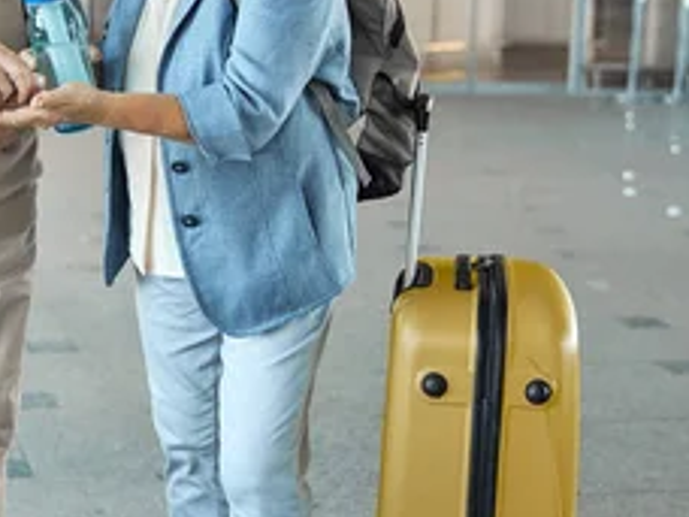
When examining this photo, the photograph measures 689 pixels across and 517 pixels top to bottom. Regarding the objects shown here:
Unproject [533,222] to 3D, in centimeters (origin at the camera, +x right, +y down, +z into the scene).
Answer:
(98, -19, 897)

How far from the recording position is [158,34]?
2.75 m

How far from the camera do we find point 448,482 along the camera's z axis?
2.90 meters

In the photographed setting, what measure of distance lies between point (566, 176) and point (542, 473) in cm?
797

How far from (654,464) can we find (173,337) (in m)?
2.36

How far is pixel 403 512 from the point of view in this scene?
2.92 metres

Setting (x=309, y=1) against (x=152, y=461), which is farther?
(x=152, y=461)

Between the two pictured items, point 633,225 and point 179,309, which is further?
point 633,225

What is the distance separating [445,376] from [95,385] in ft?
9.05

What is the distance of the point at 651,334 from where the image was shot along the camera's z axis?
6.52m

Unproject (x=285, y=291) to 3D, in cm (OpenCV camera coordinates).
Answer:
(-10, 5, 272)

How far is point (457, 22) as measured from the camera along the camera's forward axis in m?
16.4

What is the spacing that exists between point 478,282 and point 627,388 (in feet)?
9.41

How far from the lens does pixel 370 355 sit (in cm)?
602

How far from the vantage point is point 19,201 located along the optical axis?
2.93 m

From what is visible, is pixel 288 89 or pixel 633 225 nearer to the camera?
pixel 288 89

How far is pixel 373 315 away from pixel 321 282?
3.89 meters

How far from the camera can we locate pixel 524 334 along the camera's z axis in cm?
287

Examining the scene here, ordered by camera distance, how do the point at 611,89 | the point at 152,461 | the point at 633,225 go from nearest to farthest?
the point at 152,461
the point at 633,225
the point at 611,89

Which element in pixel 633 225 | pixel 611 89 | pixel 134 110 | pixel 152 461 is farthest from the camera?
pixel 611 89

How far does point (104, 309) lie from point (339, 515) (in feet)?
8.02

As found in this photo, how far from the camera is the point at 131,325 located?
6.32 meters

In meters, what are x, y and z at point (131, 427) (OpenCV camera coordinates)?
(-0.64, 0.51, 4.99)
